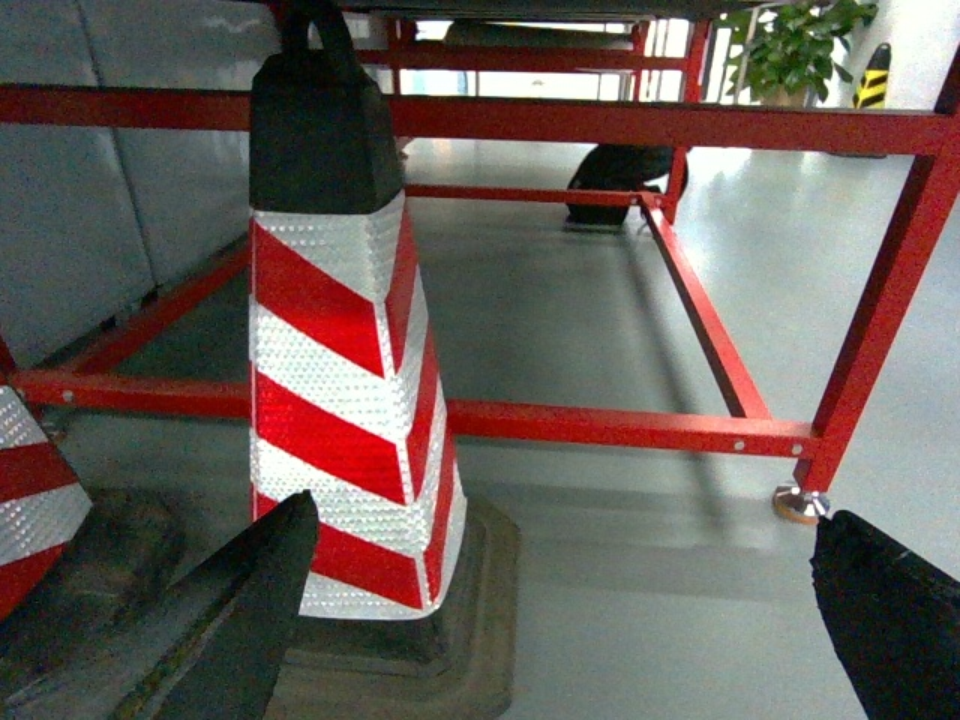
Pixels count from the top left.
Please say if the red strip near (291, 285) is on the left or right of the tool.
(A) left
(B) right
(A) left
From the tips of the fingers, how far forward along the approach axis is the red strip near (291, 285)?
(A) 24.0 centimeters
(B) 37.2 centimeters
(B) 37.2 centimeters
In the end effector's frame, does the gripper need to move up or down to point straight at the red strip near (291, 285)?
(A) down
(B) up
(A) down
